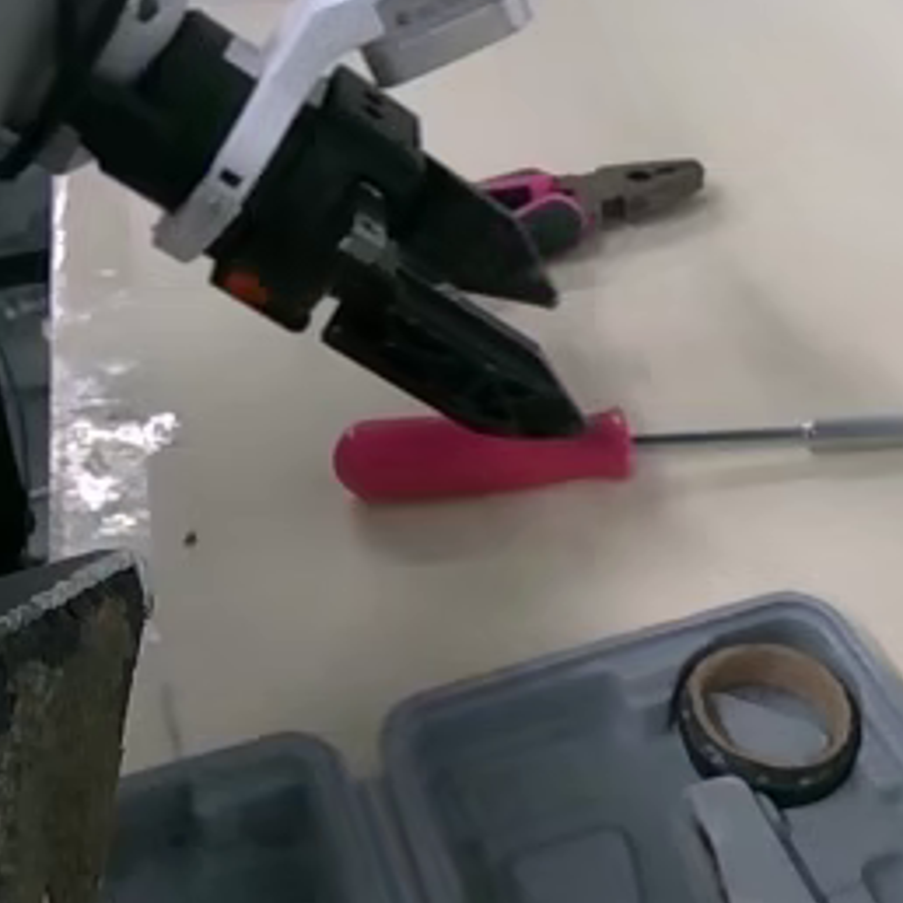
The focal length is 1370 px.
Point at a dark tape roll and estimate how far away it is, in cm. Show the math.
Location: (736, 666)
Opposite edges: (680, 683), (855, 755)
Apparent size = sqrt((855 - 680)^2 + (755 - 683)^2) = 189 px
Real size ≈ 4.3 cm
Distance from the camera = focal length * real size / apparent size = 1370 * 4.3 / 189 = 31.2 cm
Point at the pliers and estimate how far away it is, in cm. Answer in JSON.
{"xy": [558, 204], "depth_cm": 49.1}
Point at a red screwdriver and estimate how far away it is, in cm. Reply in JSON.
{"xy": [393, 460], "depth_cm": 39.3}
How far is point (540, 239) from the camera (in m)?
0.49
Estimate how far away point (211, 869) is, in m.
0.30
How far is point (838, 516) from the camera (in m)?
0.39
